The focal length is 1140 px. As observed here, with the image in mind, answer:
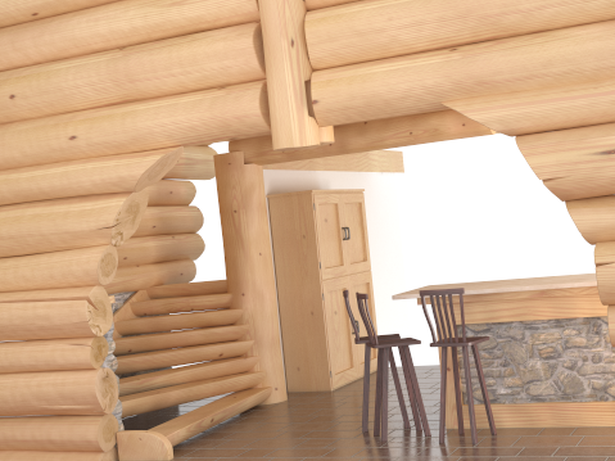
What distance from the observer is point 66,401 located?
10.1 meters

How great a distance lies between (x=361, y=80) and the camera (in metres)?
8.92

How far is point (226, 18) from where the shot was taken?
9.47 metres

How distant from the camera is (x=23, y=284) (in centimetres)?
1035

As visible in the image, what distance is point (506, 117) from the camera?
8.54m

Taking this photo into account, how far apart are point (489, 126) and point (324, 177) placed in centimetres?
711

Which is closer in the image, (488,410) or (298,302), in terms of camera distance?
(488,410)

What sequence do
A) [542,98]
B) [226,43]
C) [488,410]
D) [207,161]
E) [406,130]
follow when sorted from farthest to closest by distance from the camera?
1. [207,161]
2. [406,130]
3. [488,410]
4. [226,43]
5. [542,98]

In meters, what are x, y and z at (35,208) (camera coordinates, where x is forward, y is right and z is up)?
(10.27, -2.49, 0.20)

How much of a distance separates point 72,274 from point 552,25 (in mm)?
4595

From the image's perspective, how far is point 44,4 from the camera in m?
10.1

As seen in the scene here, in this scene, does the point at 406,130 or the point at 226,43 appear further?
the point at 406,130

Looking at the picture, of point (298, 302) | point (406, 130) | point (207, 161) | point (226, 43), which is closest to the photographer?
point (226, 43)

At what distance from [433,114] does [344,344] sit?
344cm

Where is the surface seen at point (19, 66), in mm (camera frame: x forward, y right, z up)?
(10327, -2641, 1513)

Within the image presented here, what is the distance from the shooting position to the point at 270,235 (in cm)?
1380

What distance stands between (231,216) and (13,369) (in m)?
3.58

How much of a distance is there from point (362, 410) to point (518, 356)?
64.0 inches

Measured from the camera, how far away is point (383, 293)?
688 inches

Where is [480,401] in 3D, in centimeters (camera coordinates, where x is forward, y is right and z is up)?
(1043, 156, -155)

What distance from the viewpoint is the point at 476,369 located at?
997 cm

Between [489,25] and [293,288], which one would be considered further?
[293,288]

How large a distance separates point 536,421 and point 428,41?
3.59 m
